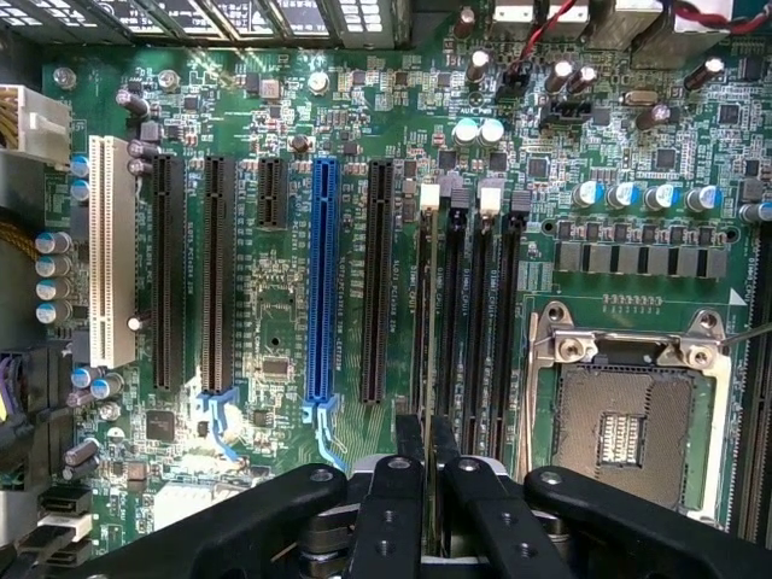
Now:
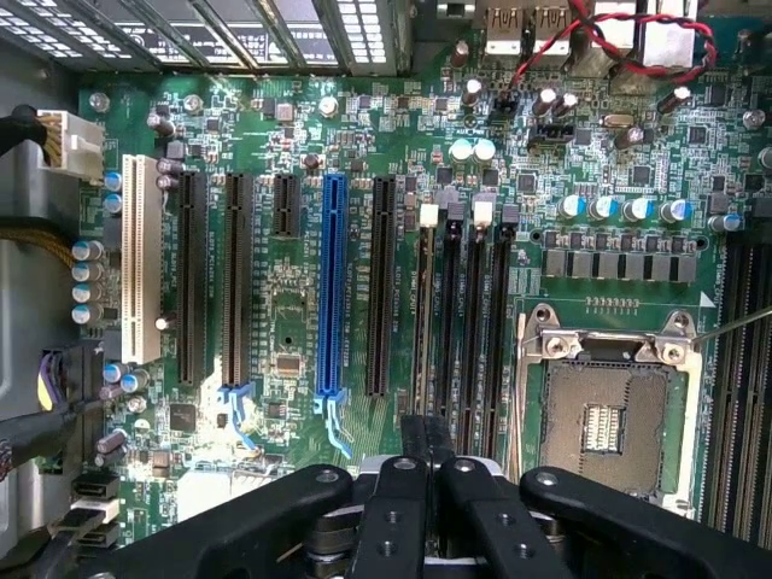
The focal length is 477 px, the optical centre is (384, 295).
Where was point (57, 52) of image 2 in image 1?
[13, 19]
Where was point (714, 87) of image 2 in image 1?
[749, 60]
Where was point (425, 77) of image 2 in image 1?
[425, 50]
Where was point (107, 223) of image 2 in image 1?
[75, 213]
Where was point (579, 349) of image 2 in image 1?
[595, 351]
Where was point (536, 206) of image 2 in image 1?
[548, 194]
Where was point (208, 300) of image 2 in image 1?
[186, 298]
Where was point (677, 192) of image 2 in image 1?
[705, 178]
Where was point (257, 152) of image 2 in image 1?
[240, 134]
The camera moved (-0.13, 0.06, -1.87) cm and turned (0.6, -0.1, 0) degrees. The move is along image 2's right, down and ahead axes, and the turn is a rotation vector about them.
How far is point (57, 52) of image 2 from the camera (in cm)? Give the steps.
In image 1: (13, 19)
Lens distortion: small
Corrected for the turn = (13, 19) rotated by (-0.6, 0.1, 0) degrees = (17, 26)
Parallax in x = 17 - 57 = -40 px
Pixels from centre = 17 - 384 = -367 px
Depth = (focal length × move right - pixels from centre × move ahead) / parallax = (477 × (-0.13) - (-367) × (-1.87)) / (-40) = (-62.01 - 686.29) / (-40) = -748.3 / (-40) = 18.7 cm
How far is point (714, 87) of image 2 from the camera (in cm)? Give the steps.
In image 1: (749, 60)
Lens distortion: small
Corrected for the turn = (749, 60) rotated by (-0.6, 0.1, 0) degrees = (748, 66)
Parallax in x = 748 - 714 = 34 px
Pixels from centre = 748 - 384 = 364 px
Depth = (focal length × move right - pixels from centre × move ahead) / parallax = (477 × (-0.13) - 364 × (-1.87)) / 34 = (-62.01 - (-680.68)) / 34 = 618.67 / 34 = 18.2 cm
